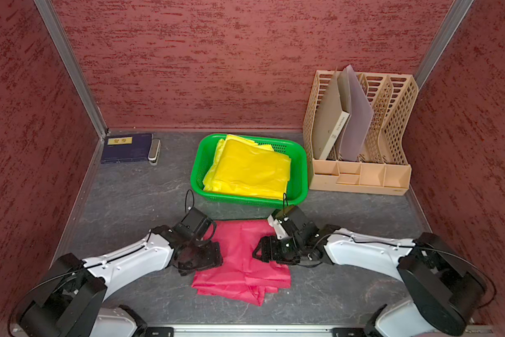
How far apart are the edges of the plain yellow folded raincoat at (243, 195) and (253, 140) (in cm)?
22.1
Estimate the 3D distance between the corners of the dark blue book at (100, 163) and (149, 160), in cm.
18.1
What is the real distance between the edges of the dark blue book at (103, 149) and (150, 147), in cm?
18.5
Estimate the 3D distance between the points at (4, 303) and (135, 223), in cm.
37.1
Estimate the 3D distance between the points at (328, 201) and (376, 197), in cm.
16.8
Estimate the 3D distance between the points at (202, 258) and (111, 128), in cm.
75.5
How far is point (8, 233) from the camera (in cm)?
75.0
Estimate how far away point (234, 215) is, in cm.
98.7
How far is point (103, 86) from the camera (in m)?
1.101
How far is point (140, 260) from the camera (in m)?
0.539
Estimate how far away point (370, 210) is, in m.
1.013
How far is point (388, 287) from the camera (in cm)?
85.5
